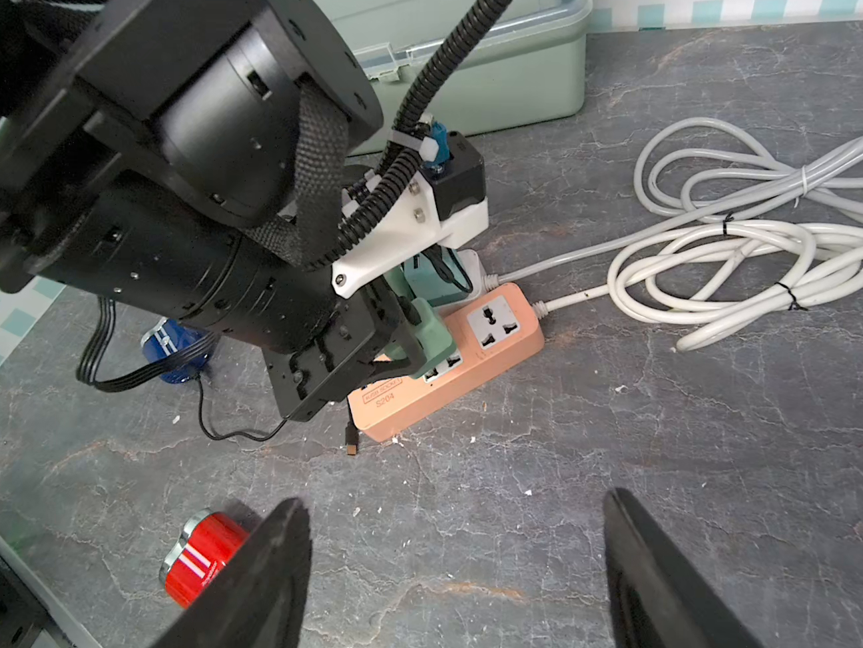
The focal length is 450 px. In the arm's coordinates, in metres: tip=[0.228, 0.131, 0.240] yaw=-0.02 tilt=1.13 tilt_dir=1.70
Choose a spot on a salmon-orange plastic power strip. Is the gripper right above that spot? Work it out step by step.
Salmon-orange plastic power strip: pixel (447, 389)
Going straight down, the gripper lands at: (564, 604)
Offset right in the image ~ -0.068 m
Offset up in the image ~ 0.126 m
Image right, in the arm's axes = (cos(yaw), sin(yaw)) = (cos(-0.02), sin(-0.02)) = (1.000, -0.020)
Image up, in the arm's axes = (-sin(yaw), cos(yaw)) = (0.020, 1.000)
Move = offset right * image right + offset up * image up = -0.068 * (1.000, -0.020) + 0.126 * (0.020, 1.000) = (-0.065, 0.127) m
Target = tip + move = (0.228, 0.131) + (-0.065, 0.127) = (0.163, 0.258) m
Distance to move = sqrt((-0.065)**2 + 0.127**2) = 0.143 m
Lined up (within 0.02 m)? 0.143 >= 0.02, so no
